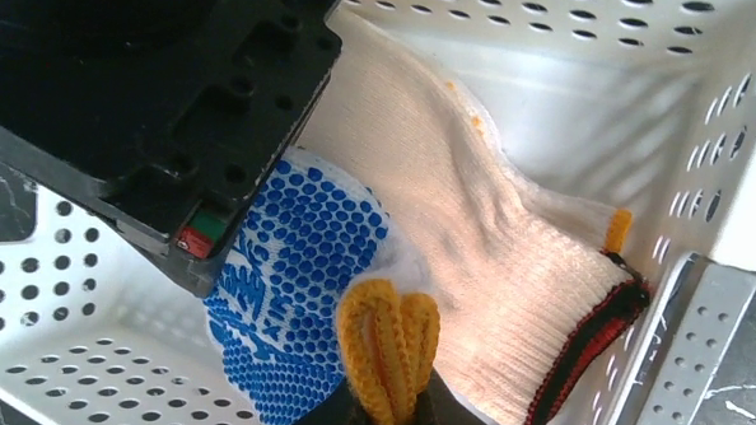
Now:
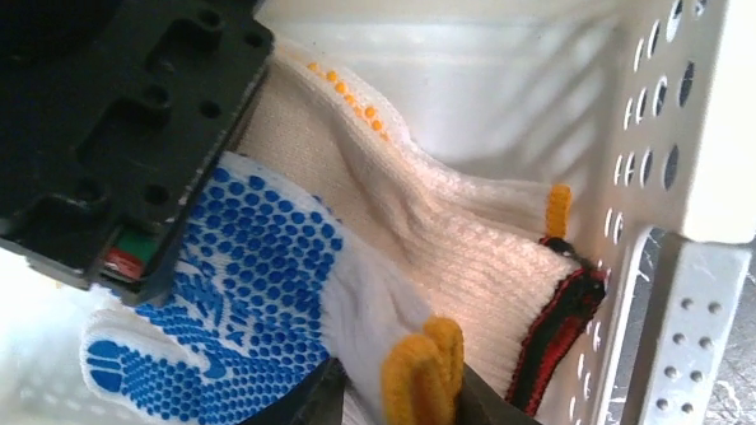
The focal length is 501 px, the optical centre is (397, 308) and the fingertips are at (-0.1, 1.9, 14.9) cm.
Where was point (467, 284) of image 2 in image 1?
[533, 278]
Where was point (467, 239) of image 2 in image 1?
[543, 240]
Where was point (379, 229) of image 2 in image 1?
[467, 220]
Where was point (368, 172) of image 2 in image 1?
[472, 171]
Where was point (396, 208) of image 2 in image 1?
[488, 204]
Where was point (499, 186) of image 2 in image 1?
[571, 202]
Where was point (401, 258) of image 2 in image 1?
[480, 247]
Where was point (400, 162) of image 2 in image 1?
[495, 169]
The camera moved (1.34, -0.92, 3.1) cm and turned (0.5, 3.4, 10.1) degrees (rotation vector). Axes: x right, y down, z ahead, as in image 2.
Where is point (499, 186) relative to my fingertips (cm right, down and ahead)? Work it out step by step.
In image 1: (571, 202)
Lens distortion: small
With the camera's turn undone = (571, 202) rotated by (-0.5, -3.4, -10.1) degrees = (518, 183)
Disparity in x = 518 - 499 = 19 px
Pixels from centre = 518 - 397 = 121 px
Depth = (focal length * move right - pixels from centre * move ahead) / disparity = (501 * 1.34 - 121 * 3.1) / 19 = (671.34 - 375.1) / 19 = 296.24 / 19 = 15.6 cm
Right of the camera = (x - centre x) * depth / focal length = (499 - 397) * 15.6 / 501 = 3.2 cm
Down from the camera = (y - centre y) * depth / focal length = (186 - 308) * 15.6 / 501 = -3.8 cm
Offset = (right, down, depth) - fingertips = (3.2, -3.8, 15.6) - (-0.1, 1.9, 14.9) = (3.3, -5.7, 0.7) cm
Between the fingers? no
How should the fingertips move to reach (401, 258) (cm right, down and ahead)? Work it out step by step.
In image 1: (480, 247)
Lens distortion: small
With the camera's turn undone = (480, 247) rotated by (-0.5, -3.4, -10.1) degrees = (438, 241)
Disparity in x = 438 - 401 = 37 px
Pixels from centre = 438 - 397 = 41 px
Depth = (focal length * move right - pixels from centre * move ahead) / disparity = (501 * 1.34 - 41 * 3.1) / 37 = (671.34 - 127.1) / 37 = 544.24 / 37 = 14.7 cm
Right of the camera = (x - centre x) * depth / focal length = (401 - 397) * 14.7 / 501 = 0.1 cm
Down from the camera = (y - centre y) * depth / focal length = (258 - 308) * 14.7 / 501 = -1.5 cm
Offset = (right, down, depth) - fingertips = (0.1, -1.5, 14.7) - (-0.1, 1.9, 14.9) = (0.2, -3.4, -0.2) cm
Between the fingers? no
